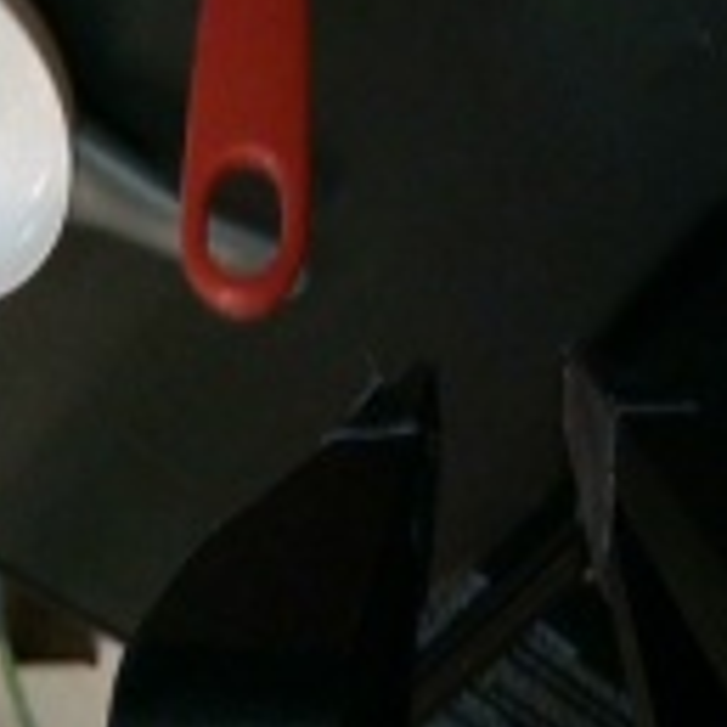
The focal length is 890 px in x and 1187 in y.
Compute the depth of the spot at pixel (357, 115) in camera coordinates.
Roughly 343 mm from the viewpoint.
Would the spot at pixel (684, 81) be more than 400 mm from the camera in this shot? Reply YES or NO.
NO.
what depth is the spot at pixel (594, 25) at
Somewhere near 311 mm.
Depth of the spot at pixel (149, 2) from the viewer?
The depth is 321 mm.
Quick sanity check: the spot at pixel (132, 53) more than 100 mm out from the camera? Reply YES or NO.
YES.
